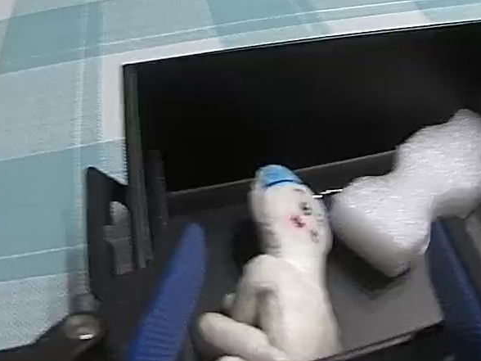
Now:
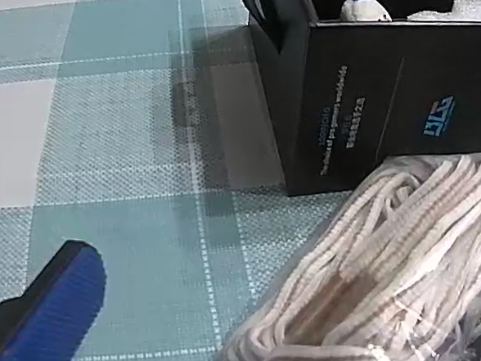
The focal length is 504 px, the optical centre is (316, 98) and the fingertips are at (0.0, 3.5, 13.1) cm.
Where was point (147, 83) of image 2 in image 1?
[44, 296]
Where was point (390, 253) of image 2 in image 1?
out of view
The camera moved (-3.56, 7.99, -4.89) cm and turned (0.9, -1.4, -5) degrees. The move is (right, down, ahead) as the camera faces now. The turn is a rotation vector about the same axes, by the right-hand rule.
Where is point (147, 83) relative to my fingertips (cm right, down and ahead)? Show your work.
Same point in image 1: (44, 296)
Lens distortion: too large to triangulate
Depth by eye ≈ 22.2 cm
Right of the camera ≈ -7.7 cm
Down from the camera ≈ -0.7 cm
From the fingertips = (right, down, depth) − fingertips = (-7.7, -0.7, 22.2) − (0.0, 3.5, 13.1) = (-7.7, -4.2, 9.1) cm
Is that point where the fingertips would close? no
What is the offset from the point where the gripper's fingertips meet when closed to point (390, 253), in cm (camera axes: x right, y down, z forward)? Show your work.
Same point in image 1: out of view, so can't triangulate
Depth by eye ≈ 12.4 cm
Right of the camera ≈ 1.9 cm
Down from the camera ≈ 4.0 cm
From the fingertips = (right, down, depth) − fingertips = (1.9, 4.0, 12.4) − (0.0, 3.5, 13.1) = (1.9, 0.5, -0.7) cm
Is that point where the fingertips would close? yes
